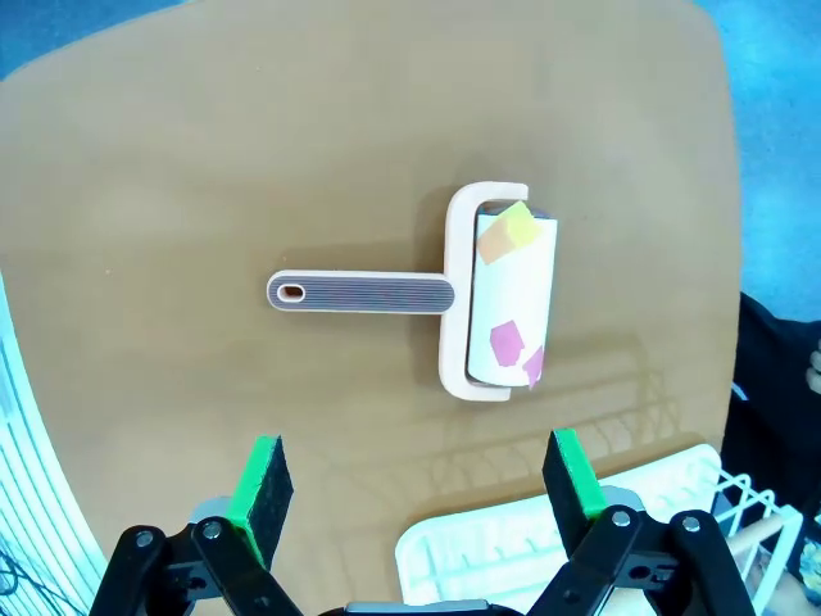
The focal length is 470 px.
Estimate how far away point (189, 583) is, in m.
0.089
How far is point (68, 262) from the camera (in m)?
0.254
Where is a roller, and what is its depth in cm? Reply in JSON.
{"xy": [491, 294], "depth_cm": 25.8}
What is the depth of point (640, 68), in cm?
28.1
